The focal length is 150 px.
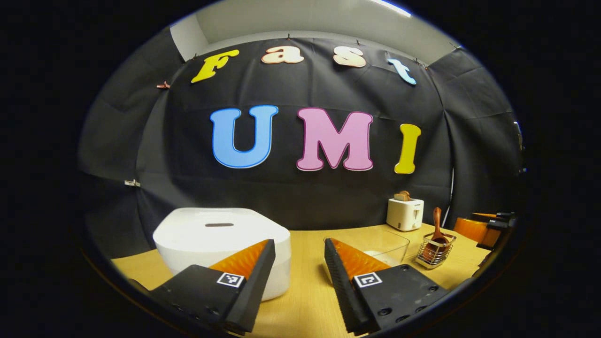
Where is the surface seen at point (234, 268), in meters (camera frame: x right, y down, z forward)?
(-0.046, 0.074, 0.077)

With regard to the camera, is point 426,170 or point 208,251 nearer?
point 208,251

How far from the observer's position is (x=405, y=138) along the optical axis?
60.8 centimetres

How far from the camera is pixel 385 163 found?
63.5 cm

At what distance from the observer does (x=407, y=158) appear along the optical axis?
2.016ft

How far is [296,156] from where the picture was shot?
2.056 ft

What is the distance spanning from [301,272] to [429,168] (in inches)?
33.94

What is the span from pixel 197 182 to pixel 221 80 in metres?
0.64

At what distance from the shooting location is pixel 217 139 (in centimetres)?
60.3

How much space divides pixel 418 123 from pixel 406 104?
13.3 cm

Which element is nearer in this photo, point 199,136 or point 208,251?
point 208,251

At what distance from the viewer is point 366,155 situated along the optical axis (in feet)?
2.04

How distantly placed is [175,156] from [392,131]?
112.9 cm

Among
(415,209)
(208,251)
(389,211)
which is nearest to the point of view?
(208,251)

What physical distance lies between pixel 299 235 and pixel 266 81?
34.00 inches

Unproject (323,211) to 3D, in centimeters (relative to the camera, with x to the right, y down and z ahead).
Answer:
(10.9, 19.5, 67.7)

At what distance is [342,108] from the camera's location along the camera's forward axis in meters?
0.61

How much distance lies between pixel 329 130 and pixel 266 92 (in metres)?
0.36

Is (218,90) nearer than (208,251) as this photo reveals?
No

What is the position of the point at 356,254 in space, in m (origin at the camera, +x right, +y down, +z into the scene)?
(0.046, 0.075, 0.102)

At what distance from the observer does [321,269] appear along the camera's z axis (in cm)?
34.7

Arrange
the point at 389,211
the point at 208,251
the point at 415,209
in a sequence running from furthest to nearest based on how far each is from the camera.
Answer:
1. the point at 389,211
2. the point at 415,209
3. the point at 208,251

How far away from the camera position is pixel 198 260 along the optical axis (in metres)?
0.13
